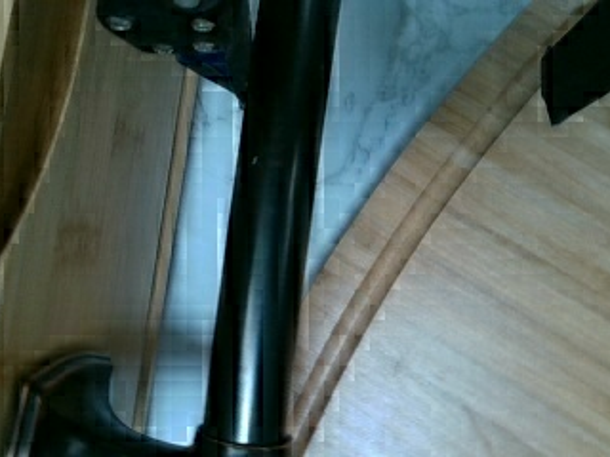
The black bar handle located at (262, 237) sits 0.145 metres from the camera.
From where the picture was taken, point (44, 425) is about 0.136 metres away.
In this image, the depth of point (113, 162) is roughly 0.167 metres.
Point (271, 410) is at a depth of 0.144 metres.
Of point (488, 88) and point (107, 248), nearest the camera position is point (107, 248).
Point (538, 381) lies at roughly 0.208 metres from the camera.
